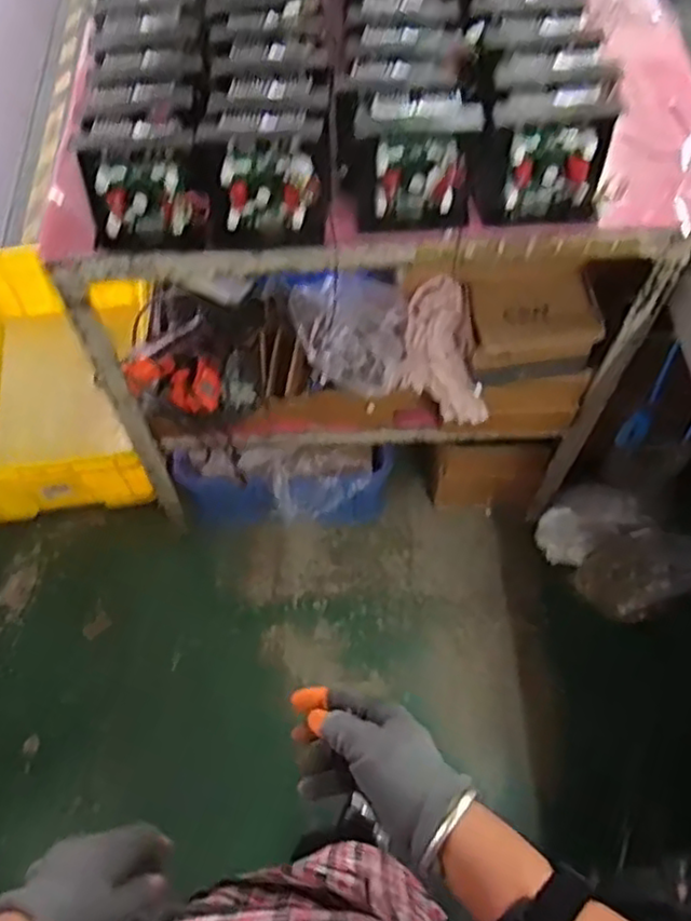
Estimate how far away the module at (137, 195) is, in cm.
81.4
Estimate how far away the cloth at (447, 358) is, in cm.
109.9
